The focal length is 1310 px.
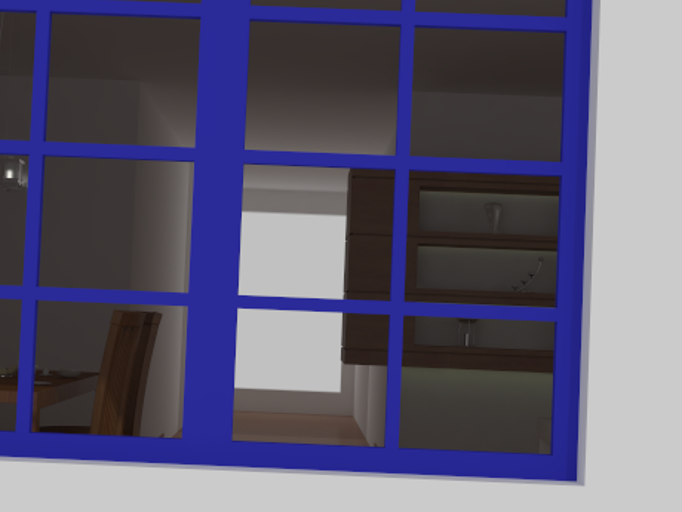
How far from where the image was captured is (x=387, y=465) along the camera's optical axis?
3.02 m

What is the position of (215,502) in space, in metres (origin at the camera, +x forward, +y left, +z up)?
(2.92, 0.28, -0.55)

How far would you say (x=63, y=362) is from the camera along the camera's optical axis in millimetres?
8073

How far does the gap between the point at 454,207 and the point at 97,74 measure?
234 cm

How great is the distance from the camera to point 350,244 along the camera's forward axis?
7.80m

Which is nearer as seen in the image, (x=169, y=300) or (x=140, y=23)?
(x=169, y=300)

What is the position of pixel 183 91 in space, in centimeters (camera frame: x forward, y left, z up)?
(850, 103, 107)

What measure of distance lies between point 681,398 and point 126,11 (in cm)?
154

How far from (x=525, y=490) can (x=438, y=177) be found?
4989 millimetres

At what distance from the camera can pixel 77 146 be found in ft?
9.93

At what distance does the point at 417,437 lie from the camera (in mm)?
8122

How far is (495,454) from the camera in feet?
9.93

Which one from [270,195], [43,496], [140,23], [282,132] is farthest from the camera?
[270,195]

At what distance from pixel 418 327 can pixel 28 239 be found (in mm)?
5232

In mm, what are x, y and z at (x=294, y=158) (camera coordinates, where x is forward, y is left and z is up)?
(3045, 109, 226)

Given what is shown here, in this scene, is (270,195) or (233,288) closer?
(233,288)

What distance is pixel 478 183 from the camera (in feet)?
25.7

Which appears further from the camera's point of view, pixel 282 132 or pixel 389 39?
pixel 282 132

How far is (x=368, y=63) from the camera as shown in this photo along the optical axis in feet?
24.2

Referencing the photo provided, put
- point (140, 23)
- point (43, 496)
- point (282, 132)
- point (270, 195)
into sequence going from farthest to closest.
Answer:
1. point (270, 195)
2. point (282, 132)
3. point (140, 23)
4. point (43, 496)

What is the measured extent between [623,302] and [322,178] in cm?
1058

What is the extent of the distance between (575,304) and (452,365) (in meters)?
4.76

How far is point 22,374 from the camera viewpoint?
9.83 feet
